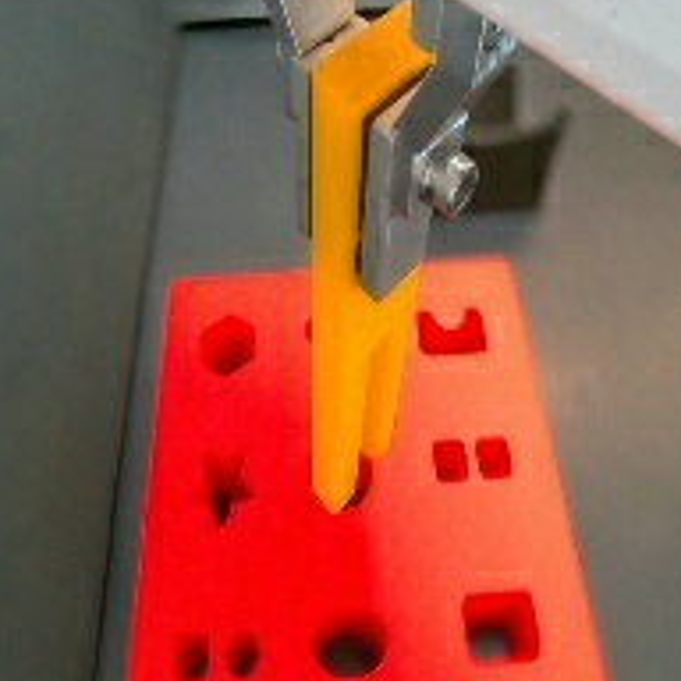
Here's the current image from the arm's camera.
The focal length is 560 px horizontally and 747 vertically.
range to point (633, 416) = 387 mm
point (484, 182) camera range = 450 mm
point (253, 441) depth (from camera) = 319 mm
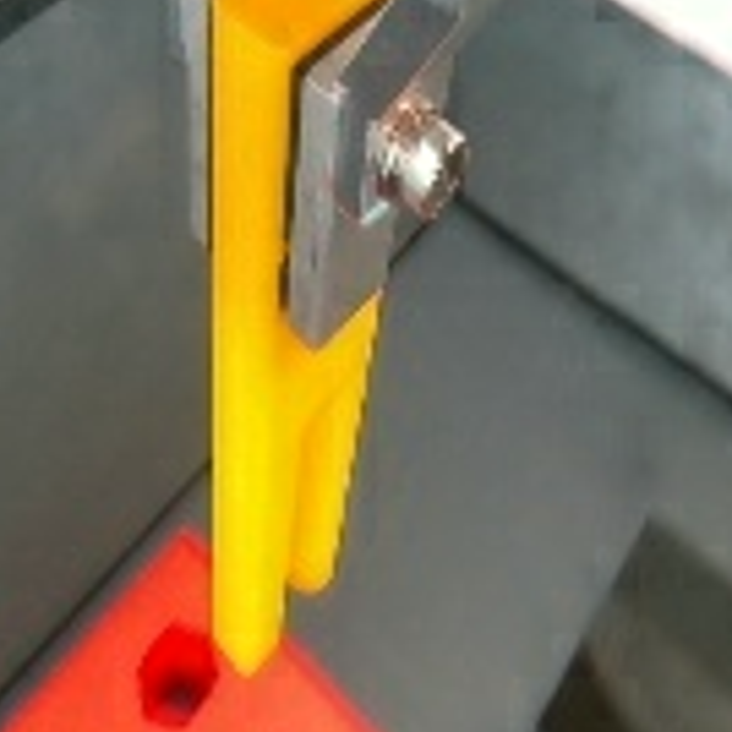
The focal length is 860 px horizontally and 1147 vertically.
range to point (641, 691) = 464 mm
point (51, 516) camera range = 432 mm
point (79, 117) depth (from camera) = 447 mm
